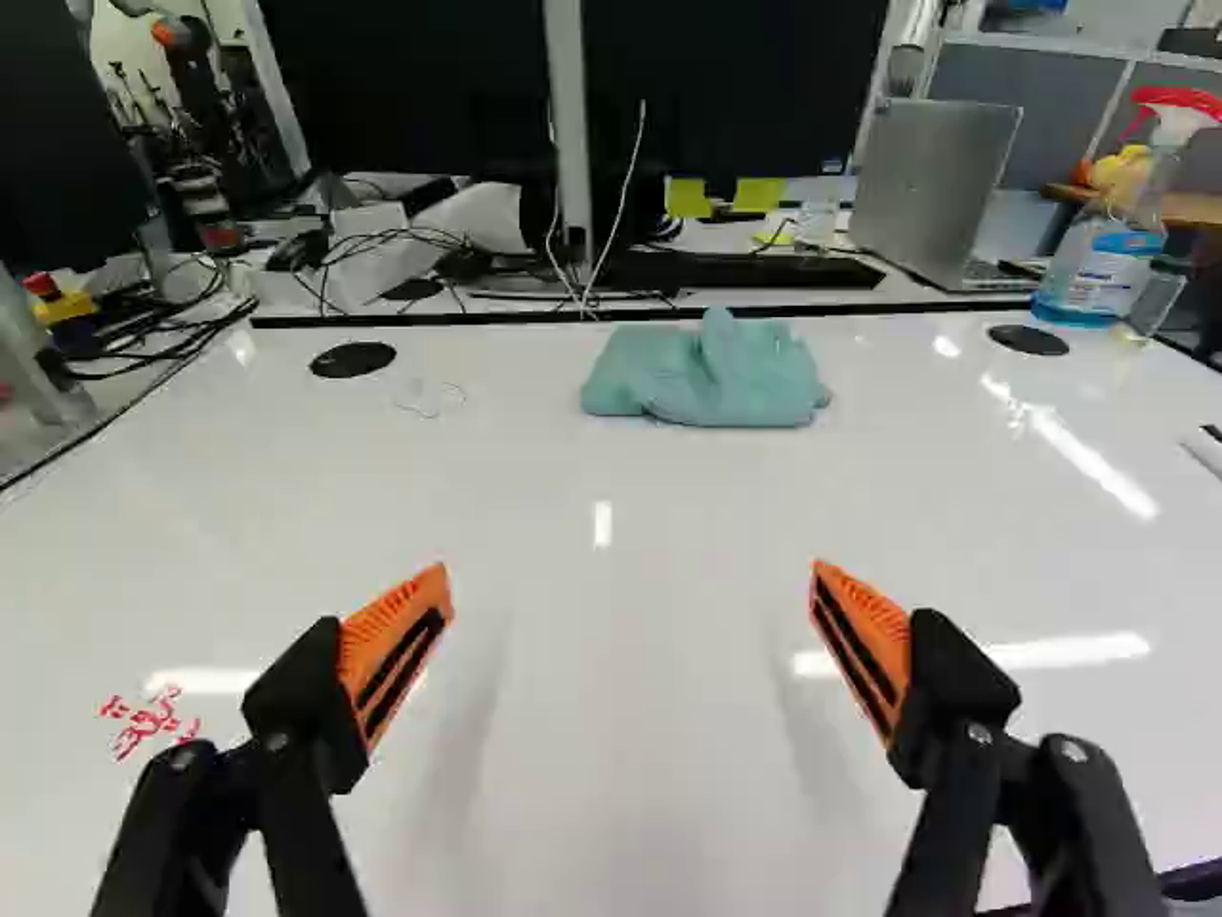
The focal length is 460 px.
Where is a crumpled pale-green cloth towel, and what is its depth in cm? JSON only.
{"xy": [709, 377], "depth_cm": 45.4}
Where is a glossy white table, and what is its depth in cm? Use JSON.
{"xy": [592, 763], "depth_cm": 19.6}
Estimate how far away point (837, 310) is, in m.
0.655
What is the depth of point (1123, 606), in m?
0.265
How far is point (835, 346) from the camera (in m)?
0.556
